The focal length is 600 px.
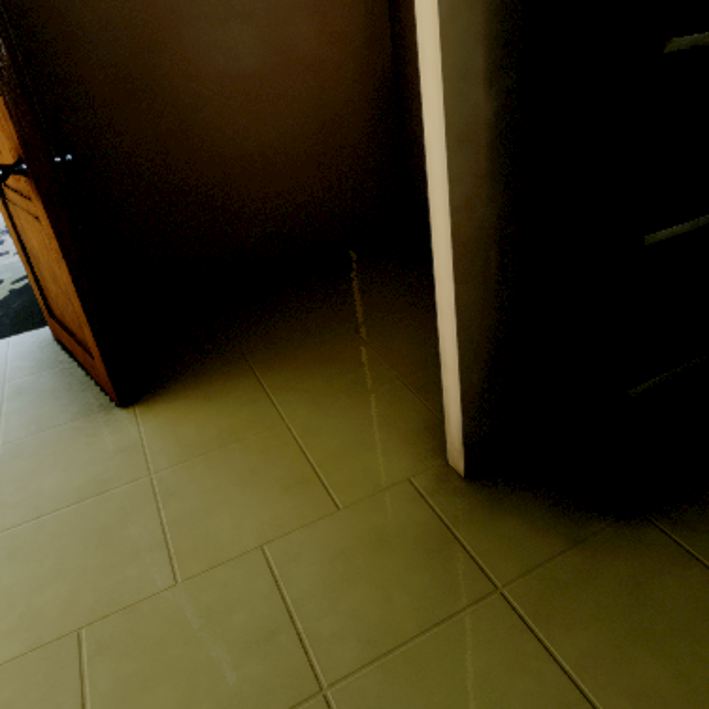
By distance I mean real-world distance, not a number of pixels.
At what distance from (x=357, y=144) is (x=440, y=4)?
232 centimetres

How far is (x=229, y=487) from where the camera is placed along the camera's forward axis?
6.90 ft

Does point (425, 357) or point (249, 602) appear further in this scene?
point (425, 357)

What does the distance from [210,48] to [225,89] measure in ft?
0.67

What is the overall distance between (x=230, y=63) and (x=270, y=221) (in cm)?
87

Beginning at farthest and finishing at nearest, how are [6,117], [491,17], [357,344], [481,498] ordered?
1. [357,344]
2. [6,117]
3. [481,498]
4. [491,17]

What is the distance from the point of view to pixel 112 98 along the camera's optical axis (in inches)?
115

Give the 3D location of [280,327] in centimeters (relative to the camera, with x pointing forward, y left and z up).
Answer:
(303, 36, 15)

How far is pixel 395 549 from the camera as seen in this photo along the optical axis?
1776 millimetres

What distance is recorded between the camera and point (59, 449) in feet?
7.94

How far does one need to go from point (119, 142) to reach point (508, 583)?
8.81 feet

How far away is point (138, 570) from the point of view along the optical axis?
6.10 ft

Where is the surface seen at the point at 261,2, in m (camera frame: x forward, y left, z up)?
(2.99, 0.46, 1.79)

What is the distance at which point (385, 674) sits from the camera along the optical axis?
1.48 meters

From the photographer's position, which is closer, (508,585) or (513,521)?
(508,585)

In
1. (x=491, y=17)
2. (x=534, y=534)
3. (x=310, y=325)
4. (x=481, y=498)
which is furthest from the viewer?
(x=310, y=325)

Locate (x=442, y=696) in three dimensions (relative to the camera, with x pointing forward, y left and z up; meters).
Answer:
(1.41, -0.21, -0.77)

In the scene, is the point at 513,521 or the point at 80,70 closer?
the point at 513,521

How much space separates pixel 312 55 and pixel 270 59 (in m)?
0.23

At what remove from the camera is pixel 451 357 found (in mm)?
1763

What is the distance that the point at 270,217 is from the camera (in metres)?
3.51

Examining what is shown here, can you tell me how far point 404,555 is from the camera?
1754 millimetres

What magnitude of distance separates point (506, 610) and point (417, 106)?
2691 millimetres
